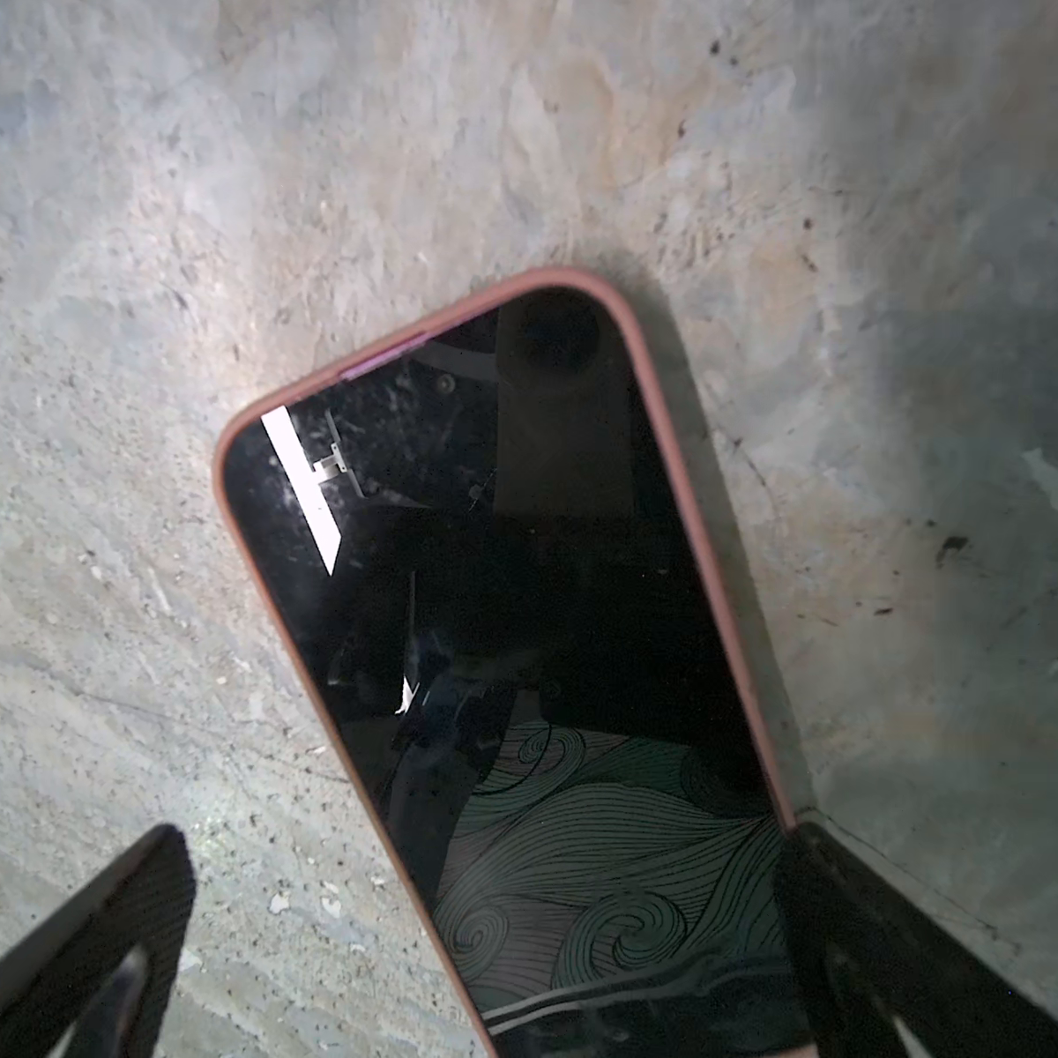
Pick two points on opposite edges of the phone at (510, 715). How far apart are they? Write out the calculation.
Real size ~ 7.4 cm
Opposite edges: (349, 775), (735, 632)
Size in pixels = sqrt((735 - 349)**2 + (775 - 632)**2) = 412 px
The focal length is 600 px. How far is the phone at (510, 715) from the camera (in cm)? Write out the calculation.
Distance = focal length * real size / size in pixels = 600 * 7.4 / 412 = 10.8 cm
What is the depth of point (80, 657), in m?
0.13
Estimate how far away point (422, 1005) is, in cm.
14.1
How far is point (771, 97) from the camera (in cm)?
8.7
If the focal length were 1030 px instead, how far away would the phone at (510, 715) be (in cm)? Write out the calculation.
Distance = focal length * real size / size in pixels = 1030 * 7.4 / 412 = 18.5 cm
